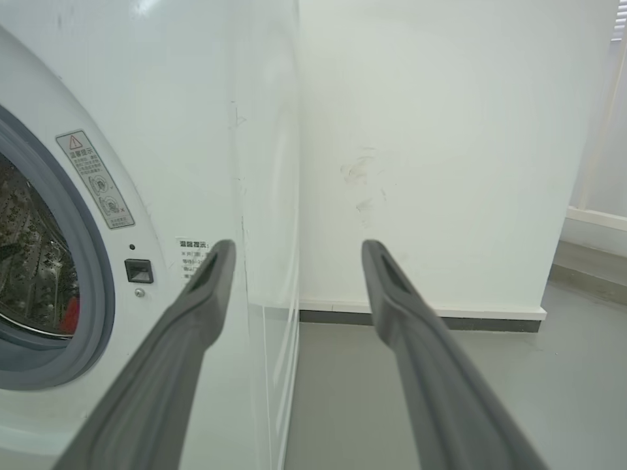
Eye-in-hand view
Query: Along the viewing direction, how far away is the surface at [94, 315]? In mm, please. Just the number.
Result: 292
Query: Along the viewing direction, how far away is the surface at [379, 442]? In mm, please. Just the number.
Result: 641
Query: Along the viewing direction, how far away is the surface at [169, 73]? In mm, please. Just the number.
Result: 196
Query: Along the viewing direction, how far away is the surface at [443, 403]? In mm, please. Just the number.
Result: 64
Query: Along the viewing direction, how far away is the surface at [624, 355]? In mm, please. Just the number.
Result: 872
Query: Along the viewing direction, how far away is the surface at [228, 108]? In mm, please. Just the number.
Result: 204
